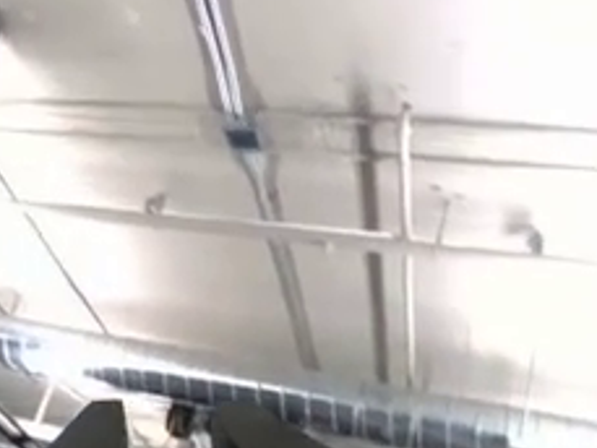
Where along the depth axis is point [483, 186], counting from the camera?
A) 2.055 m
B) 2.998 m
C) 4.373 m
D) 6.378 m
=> B) 2.998 m
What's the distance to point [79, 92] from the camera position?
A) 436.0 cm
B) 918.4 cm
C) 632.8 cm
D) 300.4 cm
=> D) 300.4 cm
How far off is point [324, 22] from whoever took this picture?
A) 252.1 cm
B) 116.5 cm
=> A) 252.1 cm
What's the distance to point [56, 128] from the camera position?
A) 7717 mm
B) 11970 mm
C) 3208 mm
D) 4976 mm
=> C) 3208 mm
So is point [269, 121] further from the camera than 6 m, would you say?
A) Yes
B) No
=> B) No
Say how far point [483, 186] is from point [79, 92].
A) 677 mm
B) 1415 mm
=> B) 1415 mm
